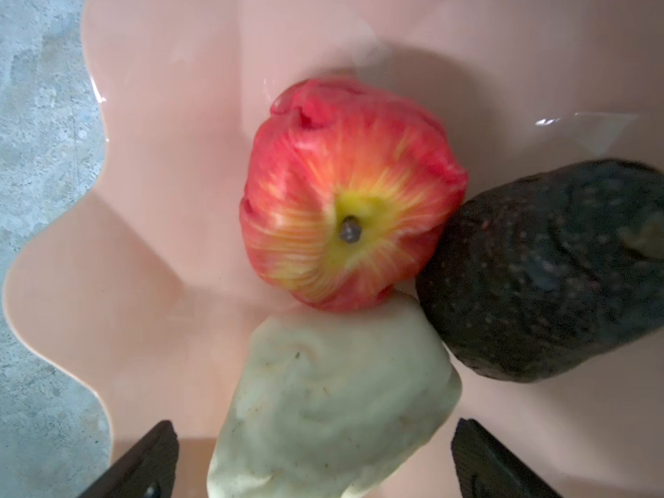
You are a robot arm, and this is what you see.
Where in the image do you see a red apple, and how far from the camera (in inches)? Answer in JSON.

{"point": [348, 205], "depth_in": 3}

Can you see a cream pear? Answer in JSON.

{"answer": true}

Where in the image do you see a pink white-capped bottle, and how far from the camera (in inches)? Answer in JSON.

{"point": null, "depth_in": null}

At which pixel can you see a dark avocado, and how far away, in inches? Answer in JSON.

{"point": [566, 271], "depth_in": 3}

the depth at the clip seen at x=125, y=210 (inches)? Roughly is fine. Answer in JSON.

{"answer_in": null}

